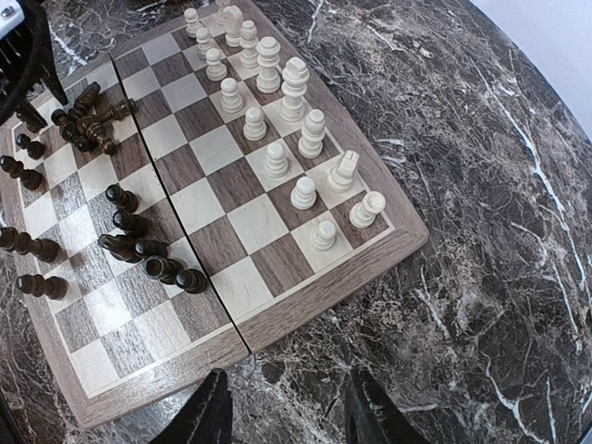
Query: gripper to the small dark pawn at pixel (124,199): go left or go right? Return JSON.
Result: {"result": "left"}
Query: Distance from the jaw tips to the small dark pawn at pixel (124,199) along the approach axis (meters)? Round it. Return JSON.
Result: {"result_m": 0.11}
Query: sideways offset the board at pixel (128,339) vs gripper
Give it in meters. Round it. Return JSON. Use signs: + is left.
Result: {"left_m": 0.10}
